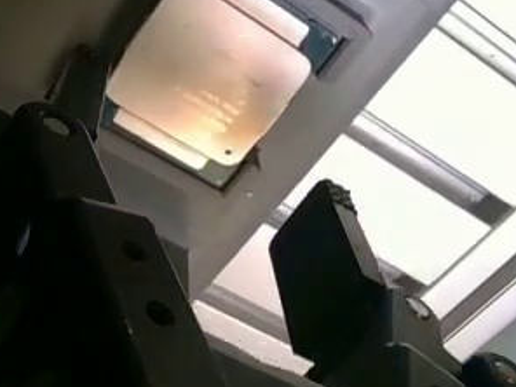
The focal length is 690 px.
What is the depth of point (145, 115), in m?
0.179
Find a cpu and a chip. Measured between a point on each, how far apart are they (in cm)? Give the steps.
Cpu: at (208, 68), depth ~ 17.2 cm
Chip: at (201, 149), depth ~ 18.5 cm
Offset in the image plane ~ 2.0 cm
Depth offset = 18.5 - 17.2 = 1.3 cm
Total distance = sqrt(offset in the image plane**2 + depth offset**2) = sqrt(2.0**2 + 1.3**2) = 2.4 cm
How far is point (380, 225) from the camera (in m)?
0.226
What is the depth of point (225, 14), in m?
0.165
